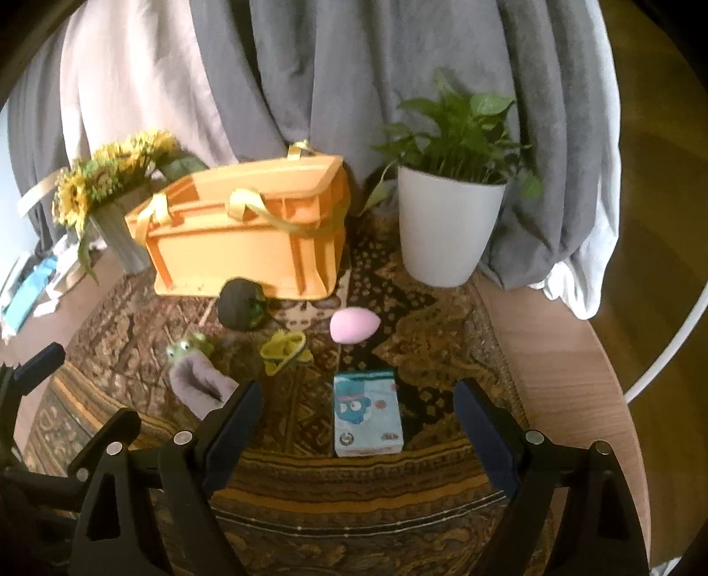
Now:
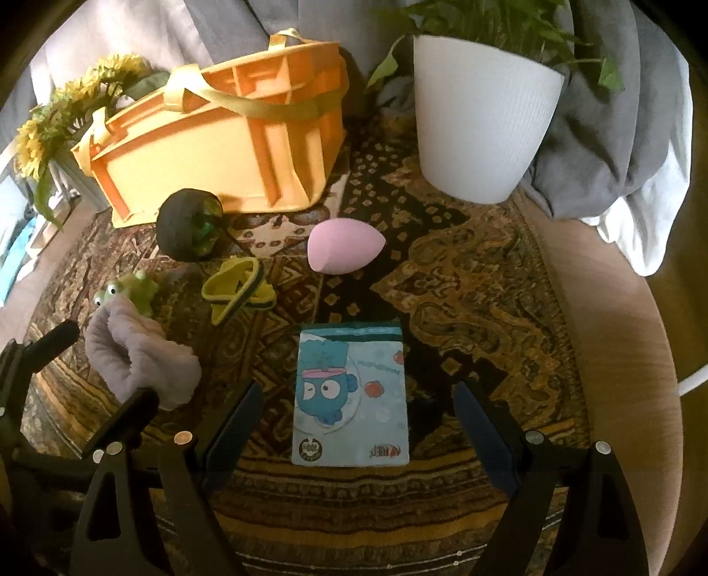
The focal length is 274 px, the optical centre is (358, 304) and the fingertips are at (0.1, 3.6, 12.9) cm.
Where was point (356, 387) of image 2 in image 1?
[370, 404]
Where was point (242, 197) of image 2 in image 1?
[277, 286]
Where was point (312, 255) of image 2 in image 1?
[334, 332]
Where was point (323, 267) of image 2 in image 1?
[341, 340]
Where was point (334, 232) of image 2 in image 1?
[348, 317]
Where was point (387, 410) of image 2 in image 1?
[389, 415]
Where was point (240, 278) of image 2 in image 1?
[285, 345]
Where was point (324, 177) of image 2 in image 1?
[335, 273]
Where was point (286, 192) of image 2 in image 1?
[310, 286]
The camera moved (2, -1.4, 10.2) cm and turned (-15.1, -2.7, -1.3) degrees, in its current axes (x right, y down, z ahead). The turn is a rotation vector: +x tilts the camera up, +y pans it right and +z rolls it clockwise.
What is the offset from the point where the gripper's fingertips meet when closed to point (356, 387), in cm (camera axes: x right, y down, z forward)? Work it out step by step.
Match in image 1: (370, 404)
Lens distortion: too large to triangulate
Estimated depth ≈ 11.9 cm
Right of the camera = (x − centre x) × depth ÷ focal length = (356 − 358) × 11.9 ÷ 274 = -0.1 cm
Down from the camera = (y − centre y) × depth ÷ focal length = (387 − 304) × 11.9 ÷ 274 = 3.6 cm
Offset = (right, down, depth) − fingertips = (-0.1, 3.6, 11.9) − (0.1, 3.6, 12.9) = (-0.2, 0.0, -1.0) cm
Between the fingers? yes
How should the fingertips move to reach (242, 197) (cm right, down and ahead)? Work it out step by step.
Match in image 1: (277, 286)
Lens distortion: too large to triangulate
Estimated depth ≈ 22.3 cm
Right of the camera ≈ -10.8 cm
Down from the camera ≈ -9.9 cm
Offset = (right, down, depth) − fingertips = (-10.8, -9.9, 22.3) − (0.1, 3.6, 12.9) = (-10.9, -13.5, 9.4) cm
Between the fingers? no
